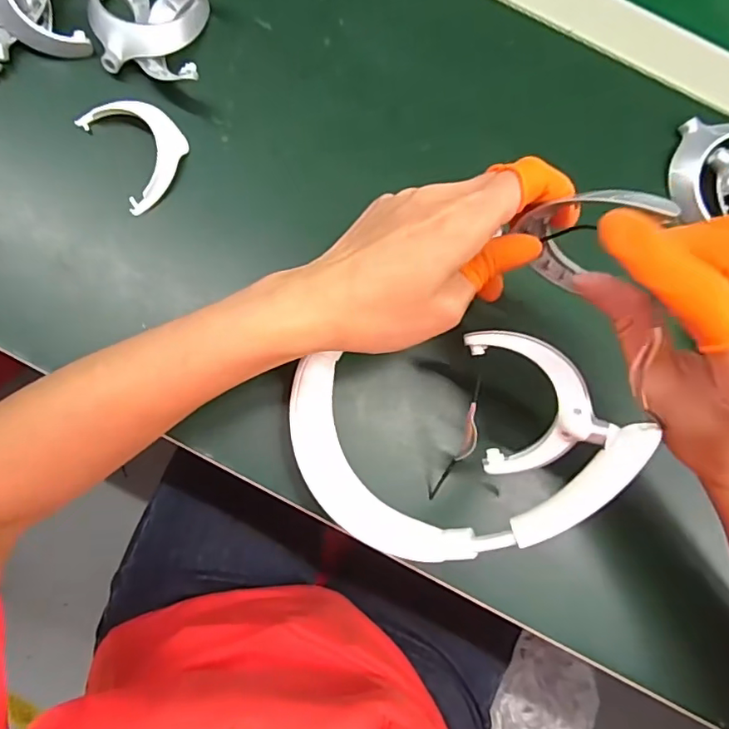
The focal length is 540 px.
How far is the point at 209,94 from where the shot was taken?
334mm

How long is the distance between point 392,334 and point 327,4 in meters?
0.250

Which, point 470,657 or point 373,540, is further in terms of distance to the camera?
point 470,657

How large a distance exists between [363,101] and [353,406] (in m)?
0.192

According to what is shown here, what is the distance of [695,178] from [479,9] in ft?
0.570

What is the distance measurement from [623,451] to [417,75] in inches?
10.18

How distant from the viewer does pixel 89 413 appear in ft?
0.756

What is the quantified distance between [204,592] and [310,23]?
1.478 ft

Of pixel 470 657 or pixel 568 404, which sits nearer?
pixel 568 404

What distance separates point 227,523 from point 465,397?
0.264 metres

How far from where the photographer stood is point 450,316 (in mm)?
244

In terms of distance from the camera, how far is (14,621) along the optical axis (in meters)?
0.871

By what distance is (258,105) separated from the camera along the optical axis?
0.338 m

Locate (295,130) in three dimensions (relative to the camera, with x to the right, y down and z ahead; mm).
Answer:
(-46, -146, 342)

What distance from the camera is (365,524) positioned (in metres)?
0.273

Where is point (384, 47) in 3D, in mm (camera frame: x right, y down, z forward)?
(9, -202, 358)

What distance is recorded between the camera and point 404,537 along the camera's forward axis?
0.268 metres

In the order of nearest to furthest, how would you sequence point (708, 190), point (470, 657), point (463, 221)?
point (463, 221)
point (708, 190)
point (470, 657)

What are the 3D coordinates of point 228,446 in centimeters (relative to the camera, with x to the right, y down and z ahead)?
(-8.1, 4.9, 30.7)

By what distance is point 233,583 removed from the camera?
47.0cm

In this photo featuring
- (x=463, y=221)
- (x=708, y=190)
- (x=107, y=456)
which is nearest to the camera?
(x=463, y=221)

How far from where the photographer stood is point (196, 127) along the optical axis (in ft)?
1.078

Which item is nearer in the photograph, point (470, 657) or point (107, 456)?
point (107, 456)
